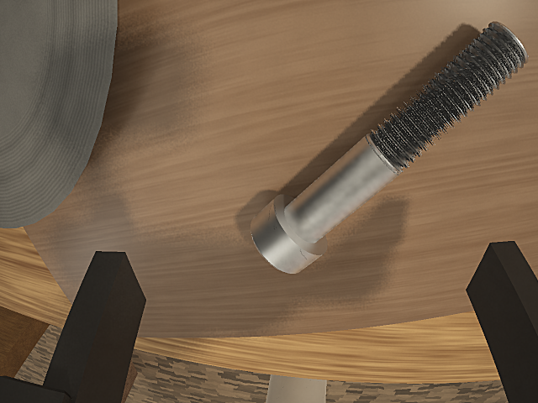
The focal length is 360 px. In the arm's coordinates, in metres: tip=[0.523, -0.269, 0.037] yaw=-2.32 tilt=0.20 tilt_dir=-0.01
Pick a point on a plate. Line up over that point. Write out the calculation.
Plate: at (14, 102)
Going straight down, the gripper lands at: (317, 215)
Error right in the image ≈ -0.156 m
Error up in the image ≈ 0.046 m
Image right, in the arm's axes = (cos(yaw), sin(yaw)) = (cos(-2.32), sin(-2.32)) = (-0.681, -0.732)
Image up, in the arm's axes = (-sin(yaw), cos(yaw)) = (0.732, -0.681)
Move = error right × image right + error up × image up = -0.156 × (-0.681, -0.732) + 0.046 × (0.732, -0.681) = (0.140, 0.083) m
New position = tip + move = (0.523, -0.269) + (0.140, 0.083) = (0.663, -0.186) m
Distance to move = √(0.140² + 0.083²) = 0.163 m
Lined up already (within 0.02 m)? 0.163 ≥ 0.02, so no
